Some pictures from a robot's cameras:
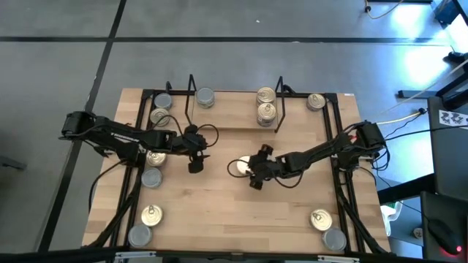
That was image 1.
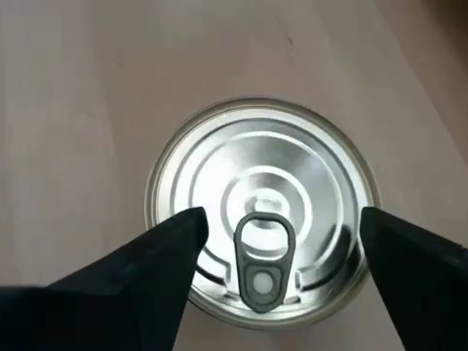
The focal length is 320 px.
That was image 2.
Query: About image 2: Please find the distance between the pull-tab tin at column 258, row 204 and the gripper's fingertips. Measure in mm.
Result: 12 mm
